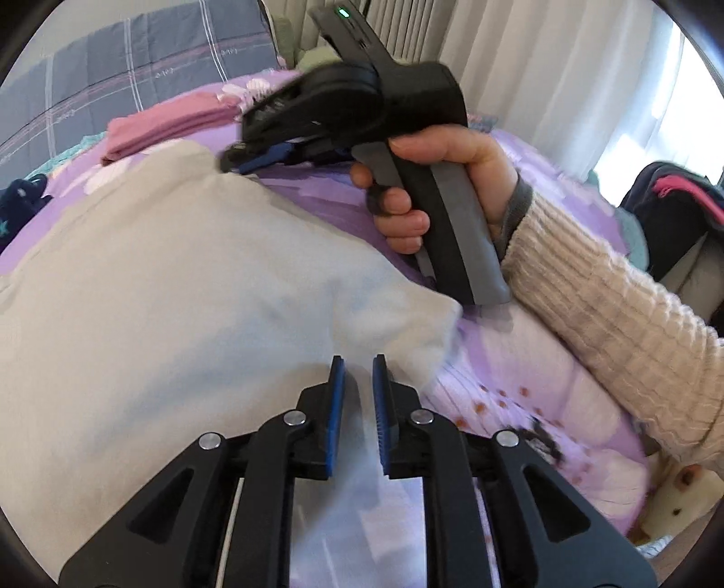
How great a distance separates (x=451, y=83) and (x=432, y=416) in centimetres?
14.2

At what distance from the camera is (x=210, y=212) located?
0.526 ft

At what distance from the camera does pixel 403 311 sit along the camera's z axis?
5.57 inches

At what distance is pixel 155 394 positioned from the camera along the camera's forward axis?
0.093 meters

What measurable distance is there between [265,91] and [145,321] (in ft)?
2.007

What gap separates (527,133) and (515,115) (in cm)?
8.0

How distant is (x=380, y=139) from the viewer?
131 millimetres

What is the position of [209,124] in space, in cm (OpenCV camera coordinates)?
(-19.2, -21.7, 27.1)

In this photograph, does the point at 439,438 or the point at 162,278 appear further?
the point at 162,278

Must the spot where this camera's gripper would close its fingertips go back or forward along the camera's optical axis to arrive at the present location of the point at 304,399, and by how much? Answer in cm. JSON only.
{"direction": "back", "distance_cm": 3.9}

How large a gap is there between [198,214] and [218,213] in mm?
15

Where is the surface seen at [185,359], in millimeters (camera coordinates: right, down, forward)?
(-77, 29, 104)

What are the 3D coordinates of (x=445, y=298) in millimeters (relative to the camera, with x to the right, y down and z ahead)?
(46, 2, 145)

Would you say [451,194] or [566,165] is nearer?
[451,194]

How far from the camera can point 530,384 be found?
125 millimetres

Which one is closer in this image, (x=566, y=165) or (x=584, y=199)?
(x=584, y=199)

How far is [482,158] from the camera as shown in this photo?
129 millimetres

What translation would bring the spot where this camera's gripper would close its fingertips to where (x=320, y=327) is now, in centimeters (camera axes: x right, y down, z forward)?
(-1.8, -1.8, 0.3)

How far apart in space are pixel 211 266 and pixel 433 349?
0.123 metres

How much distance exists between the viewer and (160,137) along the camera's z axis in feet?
0.767

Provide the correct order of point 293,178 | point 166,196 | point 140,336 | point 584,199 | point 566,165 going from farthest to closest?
point 566,165, point 584,199, point 293,178, point 166,196, point 140,336

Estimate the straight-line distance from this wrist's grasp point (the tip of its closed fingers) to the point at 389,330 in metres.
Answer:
0.023

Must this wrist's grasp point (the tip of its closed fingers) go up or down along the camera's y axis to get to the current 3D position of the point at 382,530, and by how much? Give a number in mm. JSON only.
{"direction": "down", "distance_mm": 60}

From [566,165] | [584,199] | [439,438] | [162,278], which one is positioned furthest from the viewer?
[566,165]

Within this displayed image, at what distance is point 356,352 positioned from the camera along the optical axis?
130 mm

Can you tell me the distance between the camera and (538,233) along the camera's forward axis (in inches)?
5.30

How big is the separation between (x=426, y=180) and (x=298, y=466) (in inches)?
5.52
